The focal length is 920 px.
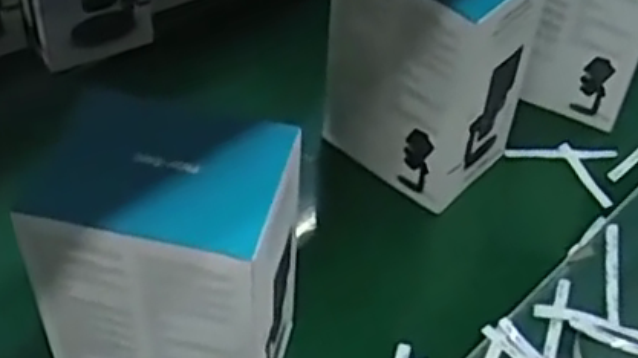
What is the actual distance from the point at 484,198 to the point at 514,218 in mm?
46

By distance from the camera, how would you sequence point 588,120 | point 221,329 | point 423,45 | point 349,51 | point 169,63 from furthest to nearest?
point 169,63 > point 588,120 > point 349,51 > point 423,45 > point 221,329

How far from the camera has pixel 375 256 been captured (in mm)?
953

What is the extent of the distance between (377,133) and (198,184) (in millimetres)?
284

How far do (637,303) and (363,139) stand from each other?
29.2cm

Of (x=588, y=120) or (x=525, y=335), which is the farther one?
(x=588, y=120)

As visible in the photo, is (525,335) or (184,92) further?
(184,92)

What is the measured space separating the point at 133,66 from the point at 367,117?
33.6 cm

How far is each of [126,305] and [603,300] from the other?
1.402 ft

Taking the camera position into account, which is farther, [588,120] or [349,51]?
[588,120]

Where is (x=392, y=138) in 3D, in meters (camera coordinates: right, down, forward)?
(0.068, -0.038, 0.846)

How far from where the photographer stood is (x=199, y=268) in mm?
550

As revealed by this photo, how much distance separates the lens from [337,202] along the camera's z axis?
37.29 inches

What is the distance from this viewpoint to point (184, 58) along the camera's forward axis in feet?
3.521

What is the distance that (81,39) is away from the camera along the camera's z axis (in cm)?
93.6

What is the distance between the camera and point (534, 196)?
3.668 feet

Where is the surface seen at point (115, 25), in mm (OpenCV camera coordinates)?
(-208, -158, 954)

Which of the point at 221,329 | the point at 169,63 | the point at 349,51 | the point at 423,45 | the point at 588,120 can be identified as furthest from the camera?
the point at 169,63

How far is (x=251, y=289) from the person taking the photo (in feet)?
1.828

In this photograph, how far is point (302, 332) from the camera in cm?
98.4

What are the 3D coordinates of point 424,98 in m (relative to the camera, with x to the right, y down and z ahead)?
(0.091, -0.069, 0.781)

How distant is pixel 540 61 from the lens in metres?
0.938

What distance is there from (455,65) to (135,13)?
38.5 centimetres
